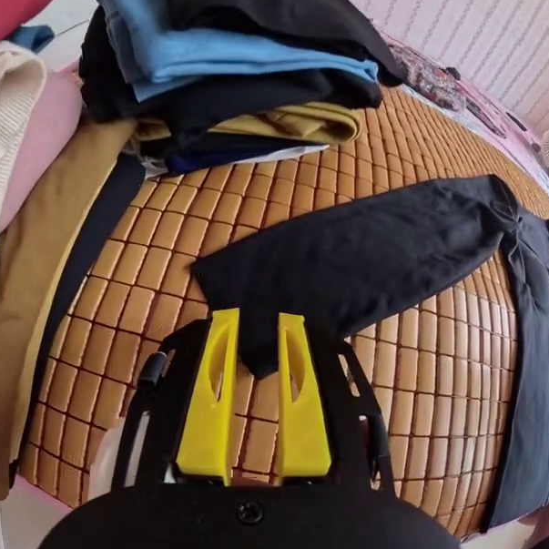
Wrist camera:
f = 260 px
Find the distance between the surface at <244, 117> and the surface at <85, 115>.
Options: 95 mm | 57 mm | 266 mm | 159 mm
159 mm
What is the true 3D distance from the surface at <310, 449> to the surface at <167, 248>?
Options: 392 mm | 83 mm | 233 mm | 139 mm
233 mm
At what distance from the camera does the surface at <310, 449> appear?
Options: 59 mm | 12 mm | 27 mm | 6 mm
59 mm
